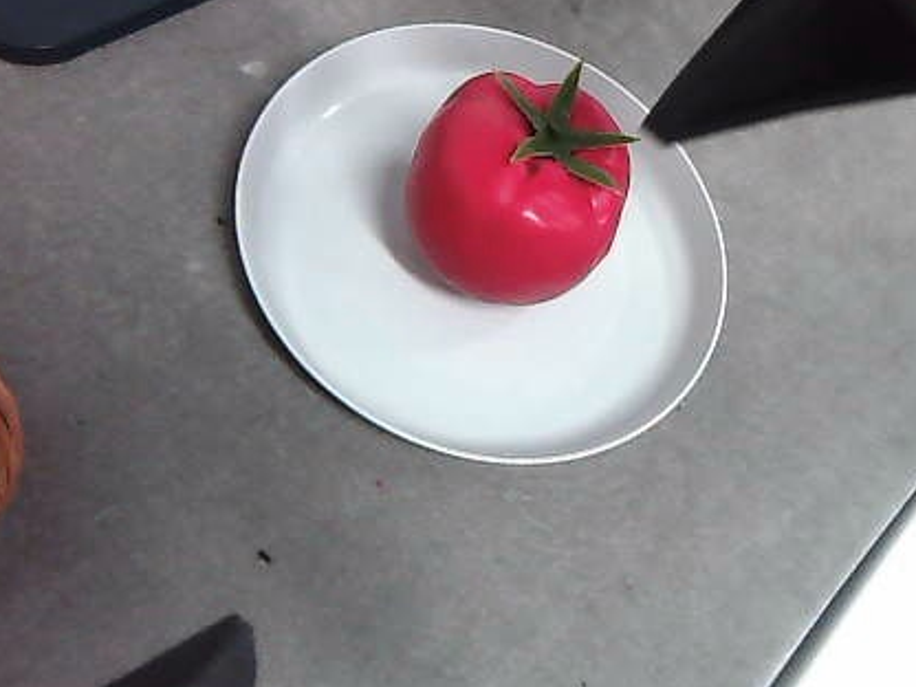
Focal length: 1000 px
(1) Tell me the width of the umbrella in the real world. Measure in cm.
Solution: I can't tell, because I don't see any umbrella.
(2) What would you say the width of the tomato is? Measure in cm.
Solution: 7.6 cm
